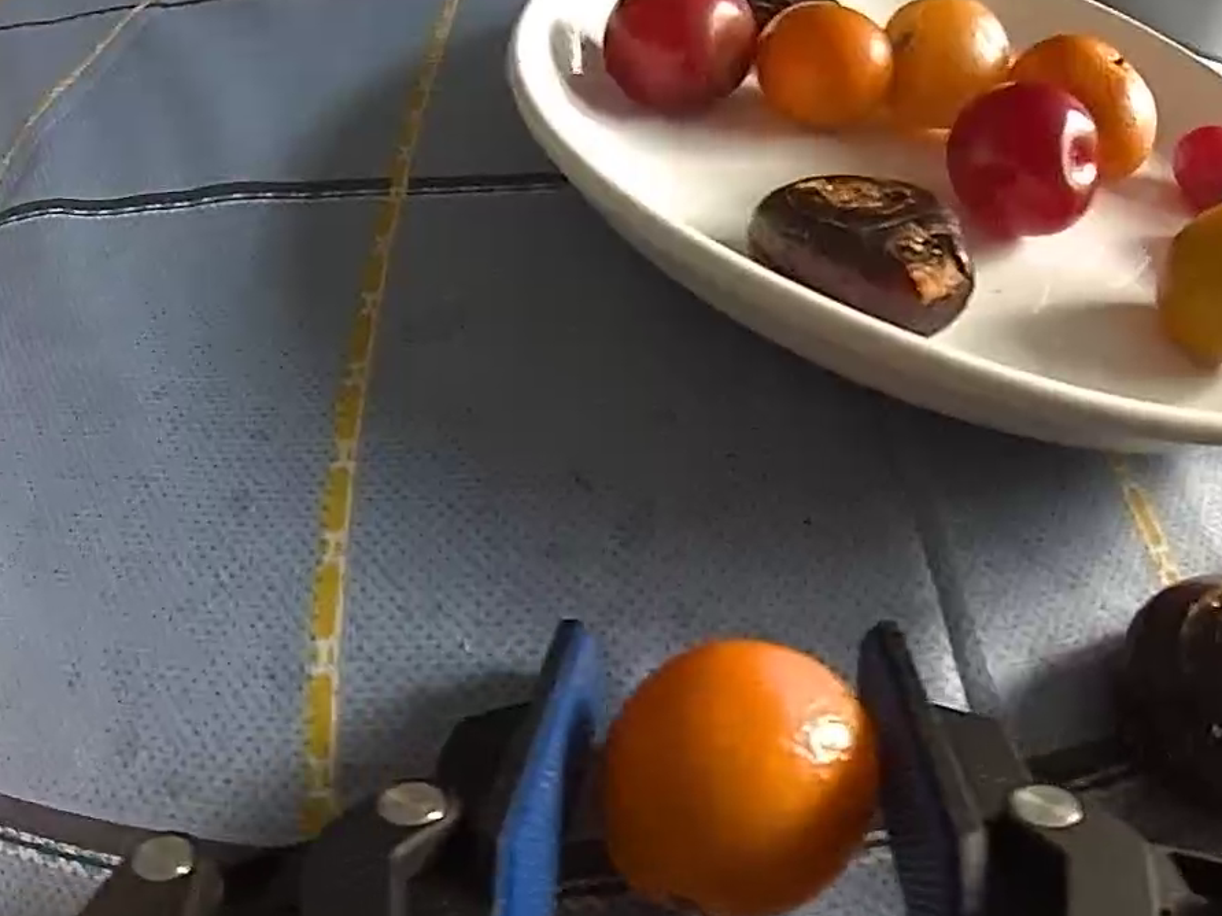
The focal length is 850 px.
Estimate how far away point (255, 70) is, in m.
0.239
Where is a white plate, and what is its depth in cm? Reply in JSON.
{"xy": [1062, 351], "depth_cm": 17.7}
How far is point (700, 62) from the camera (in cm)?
20.0
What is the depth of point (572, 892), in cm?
10.6
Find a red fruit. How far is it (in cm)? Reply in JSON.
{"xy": [1023, 141], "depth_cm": 18.0}
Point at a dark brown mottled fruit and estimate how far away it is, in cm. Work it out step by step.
Location: (878, 246)
Edge pixels: (769, 195), (972, 285)
Size in pixels = √((972 − 769)² + (285 − 195)²) = 222 px
True size ≈ 4.3 cm
Depth = focal length × true size ÷ size in pixels = 850 × 4.3 ÷ 222 = 16.5 cm
